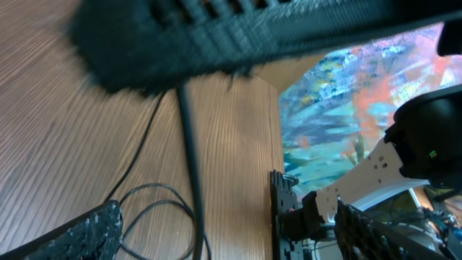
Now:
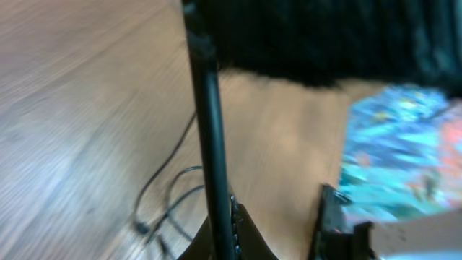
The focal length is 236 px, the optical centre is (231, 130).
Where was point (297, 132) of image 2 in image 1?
[235, 129]
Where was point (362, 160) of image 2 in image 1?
[301, 142]
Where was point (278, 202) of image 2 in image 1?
[233, 199]
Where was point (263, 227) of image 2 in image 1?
[224, 228]
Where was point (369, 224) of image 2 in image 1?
[312, 193]
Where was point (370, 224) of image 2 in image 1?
[313, 193]
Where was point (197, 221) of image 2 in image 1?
[152, 244]
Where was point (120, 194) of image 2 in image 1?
hidden
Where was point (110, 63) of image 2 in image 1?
[12, 100]
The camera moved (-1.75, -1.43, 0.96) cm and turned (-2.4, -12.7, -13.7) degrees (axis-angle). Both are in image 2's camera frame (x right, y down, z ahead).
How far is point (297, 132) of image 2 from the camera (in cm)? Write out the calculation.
In image 1: (235, 129)
Lens distortion: small
Without the rotation = (235, 129) rotated by (2.4, 12.7, 13.7) degrees = (289, 126)
Parallax in x = 289 - 297 = -8 px, too small to triangulate
Estimated depth ~ 62.3 cm
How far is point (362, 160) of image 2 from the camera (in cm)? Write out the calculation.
In image 1: (301, 142)
Lens distortion: small
Without the rotation = (301, 142) rotated by (2.4, 12.7, 13.7) degrees = (358, 157)
Parallax in x = 358 - 362 = -4 px, too small to triangulate
Estimated depth ~ 109.4 cm
